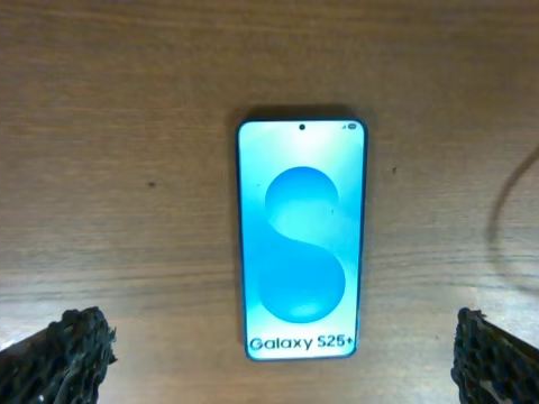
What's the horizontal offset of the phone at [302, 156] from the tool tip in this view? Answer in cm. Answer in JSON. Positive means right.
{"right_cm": 0.8}
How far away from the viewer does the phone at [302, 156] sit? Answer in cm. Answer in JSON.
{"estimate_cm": 21.0}
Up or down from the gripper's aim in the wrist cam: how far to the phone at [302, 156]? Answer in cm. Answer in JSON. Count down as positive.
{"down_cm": -0.4}
